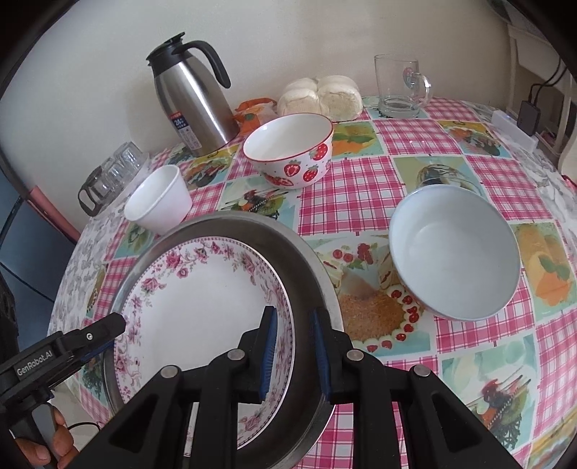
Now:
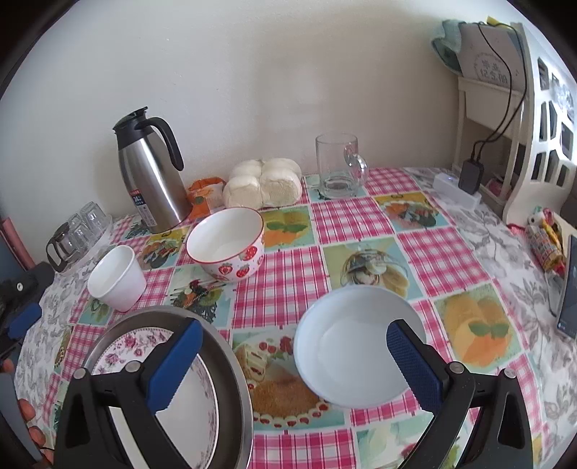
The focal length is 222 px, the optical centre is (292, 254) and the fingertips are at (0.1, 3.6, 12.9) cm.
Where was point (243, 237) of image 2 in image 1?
[310, 138]
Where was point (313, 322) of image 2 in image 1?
[406, 216]
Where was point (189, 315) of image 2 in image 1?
[253, 216]
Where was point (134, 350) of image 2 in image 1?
[177, 271]
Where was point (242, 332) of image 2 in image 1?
[312, 239]
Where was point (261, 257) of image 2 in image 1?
[328, 162]
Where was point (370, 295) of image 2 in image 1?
[462, 197]
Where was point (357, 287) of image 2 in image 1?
[447, 187]
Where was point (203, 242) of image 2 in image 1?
[265, 143]
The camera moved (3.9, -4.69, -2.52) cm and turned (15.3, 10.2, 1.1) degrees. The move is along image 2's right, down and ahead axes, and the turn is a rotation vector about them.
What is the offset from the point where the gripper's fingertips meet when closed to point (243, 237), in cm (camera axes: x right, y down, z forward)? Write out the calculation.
Match in image 1: (310, 138)
Lens distortion: too large to triangulate
Depth by eye ≈ 33.6 cm
Right of the camera ≈ -7.7 cm
Down from the camera ≈ -2.6 cm
Offset = (right, down, depth) - fingertips = (-7.7, -2.6, 33.6) - (0.1, 3.6, 12.9) = (-7.8, -6.2, 20.7) cm
Between the fingers? no
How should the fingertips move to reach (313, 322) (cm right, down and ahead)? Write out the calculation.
Match in image 1: (406, 216)
Lens distortion: too large to triangulate
Depth by eye ≈ 19.6 cm
Right of the camera ≈ 1.9 cm
Down from the camera ≈ 6.3 cm
Offset = (right, down, depth) - fingertips = (1.9, 6.3, 19.6) - (0.1, 3.6, 12.9) = (1.8, 2.7, 6.7) cm
Between the fingers? no
